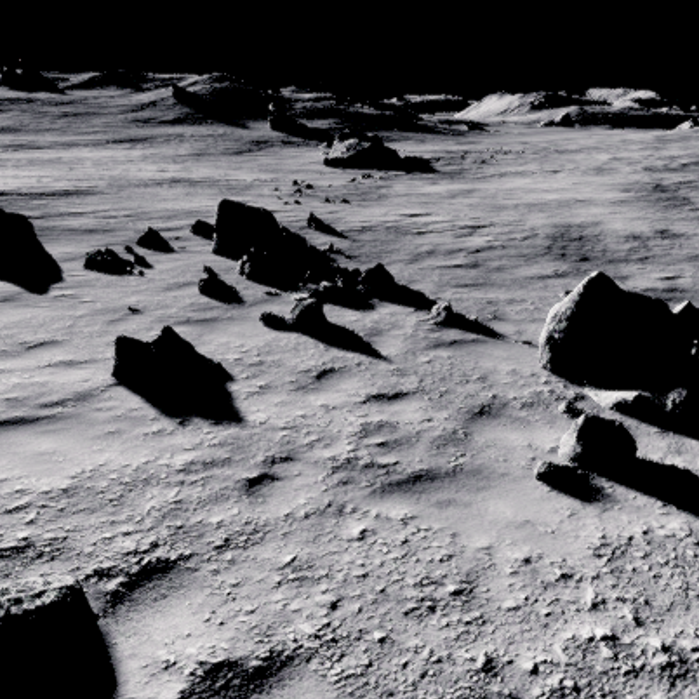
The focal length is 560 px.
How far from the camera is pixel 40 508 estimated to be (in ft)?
13.6

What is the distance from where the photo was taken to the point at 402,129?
8447 cm

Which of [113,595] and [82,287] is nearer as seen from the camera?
[113,595]

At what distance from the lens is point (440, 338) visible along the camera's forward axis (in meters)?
8.69

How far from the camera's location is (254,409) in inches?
239

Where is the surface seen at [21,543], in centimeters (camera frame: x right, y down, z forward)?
(-220, 132, 372)

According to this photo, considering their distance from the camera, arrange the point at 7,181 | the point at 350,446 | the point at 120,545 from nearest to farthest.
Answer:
the point at 120,545 → the point at 350,446 → the point at 7,181

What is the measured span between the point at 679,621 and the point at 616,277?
37.4 ft

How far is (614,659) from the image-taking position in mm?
2772

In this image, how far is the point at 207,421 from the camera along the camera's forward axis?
18.8 feet

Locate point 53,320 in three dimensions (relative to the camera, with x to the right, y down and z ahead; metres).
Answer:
(-4.69, -0.38, 9.27)

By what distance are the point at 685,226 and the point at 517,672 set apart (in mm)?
21008

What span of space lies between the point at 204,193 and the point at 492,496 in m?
25.4

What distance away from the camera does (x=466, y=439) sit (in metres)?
5.46

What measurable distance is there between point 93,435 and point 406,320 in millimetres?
5566

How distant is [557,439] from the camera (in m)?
5.51

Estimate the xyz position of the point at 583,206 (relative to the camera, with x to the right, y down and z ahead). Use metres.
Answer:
(10.06, -5.97, 24.38)

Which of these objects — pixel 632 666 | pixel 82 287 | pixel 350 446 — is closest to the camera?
pixel 632 666

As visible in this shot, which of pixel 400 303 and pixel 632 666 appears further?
pixel 400 303

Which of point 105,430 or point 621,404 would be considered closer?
point 105,430

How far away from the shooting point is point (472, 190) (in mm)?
29818

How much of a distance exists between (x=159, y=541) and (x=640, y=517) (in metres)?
3.63

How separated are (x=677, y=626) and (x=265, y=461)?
3.36m
